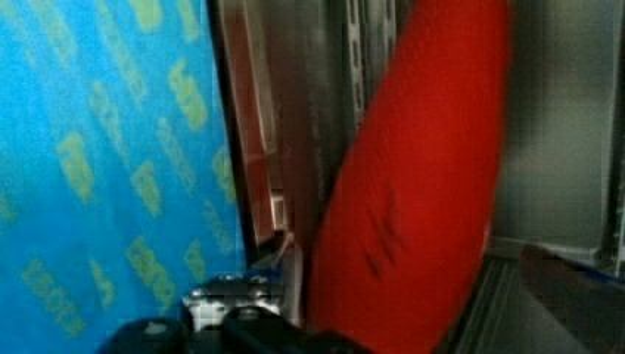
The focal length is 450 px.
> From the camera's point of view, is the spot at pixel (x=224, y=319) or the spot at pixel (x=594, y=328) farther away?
The spot at pixel (x=594, y=328).
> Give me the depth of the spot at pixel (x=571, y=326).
5.4 in.
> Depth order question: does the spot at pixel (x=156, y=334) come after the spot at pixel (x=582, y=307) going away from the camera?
Nope.
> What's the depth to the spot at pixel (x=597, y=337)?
4.9 in.
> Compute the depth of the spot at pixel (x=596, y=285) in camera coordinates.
5.0 in.
